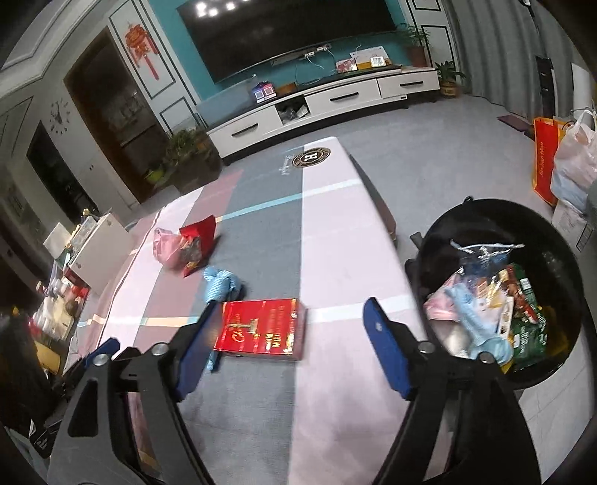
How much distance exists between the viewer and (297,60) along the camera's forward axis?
149.3 cm

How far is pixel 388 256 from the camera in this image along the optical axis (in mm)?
230

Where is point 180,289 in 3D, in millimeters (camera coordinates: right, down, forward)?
(-177, 72, 317)

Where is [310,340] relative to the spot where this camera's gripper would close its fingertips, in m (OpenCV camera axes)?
(0.013, 0.055, 0.071)

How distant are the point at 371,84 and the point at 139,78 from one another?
2.119 meters

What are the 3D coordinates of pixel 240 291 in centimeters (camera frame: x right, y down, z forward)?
(-6.8, 6.0, 27.3)

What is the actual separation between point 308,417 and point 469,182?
3.528 ft

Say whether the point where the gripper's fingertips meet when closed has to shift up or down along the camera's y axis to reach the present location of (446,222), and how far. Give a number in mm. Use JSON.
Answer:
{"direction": "up", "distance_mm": 60}

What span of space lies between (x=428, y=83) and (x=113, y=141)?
3.485 metres

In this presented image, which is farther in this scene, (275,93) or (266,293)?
(275,93)

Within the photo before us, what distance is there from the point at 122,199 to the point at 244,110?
81.04 inches

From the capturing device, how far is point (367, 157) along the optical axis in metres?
1.192

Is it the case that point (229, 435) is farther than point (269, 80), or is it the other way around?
point (269, 80)

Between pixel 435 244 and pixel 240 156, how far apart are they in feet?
6.235

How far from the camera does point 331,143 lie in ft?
1.535

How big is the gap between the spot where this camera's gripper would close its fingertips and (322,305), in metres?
0.099

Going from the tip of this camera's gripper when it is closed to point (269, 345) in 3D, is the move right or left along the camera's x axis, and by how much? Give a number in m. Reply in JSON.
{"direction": "left", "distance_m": 0.024}

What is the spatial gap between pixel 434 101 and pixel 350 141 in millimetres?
1085

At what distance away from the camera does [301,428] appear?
144 millimetres

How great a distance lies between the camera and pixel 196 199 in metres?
0.529

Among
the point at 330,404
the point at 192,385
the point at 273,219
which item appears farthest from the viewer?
the point at 273,219

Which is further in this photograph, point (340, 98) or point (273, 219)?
point (340, 98)

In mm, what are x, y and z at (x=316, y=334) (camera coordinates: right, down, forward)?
(20, 85, 203)

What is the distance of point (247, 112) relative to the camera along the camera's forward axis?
155.6cm

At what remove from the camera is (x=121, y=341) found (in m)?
0.287

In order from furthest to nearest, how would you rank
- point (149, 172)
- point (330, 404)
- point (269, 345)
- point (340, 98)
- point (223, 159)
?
point (149, 172), point (223, 159), point (340, 98), point (269, 345), point (330, 404)

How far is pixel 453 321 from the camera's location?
0.219m
